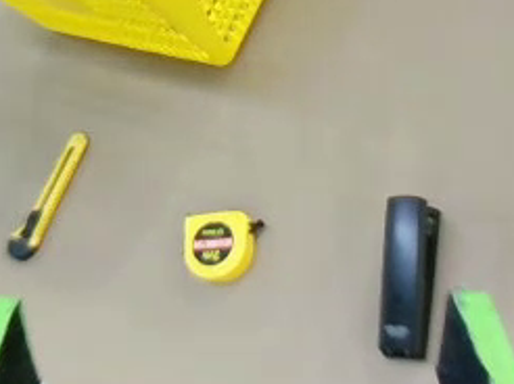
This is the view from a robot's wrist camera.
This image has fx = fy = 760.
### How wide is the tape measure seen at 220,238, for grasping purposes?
approx. 60 mm

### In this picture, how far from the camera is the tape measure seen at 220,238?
approx. 628 mm

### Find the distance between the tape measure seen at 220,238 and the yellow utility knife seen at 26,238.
approx. 224 mm

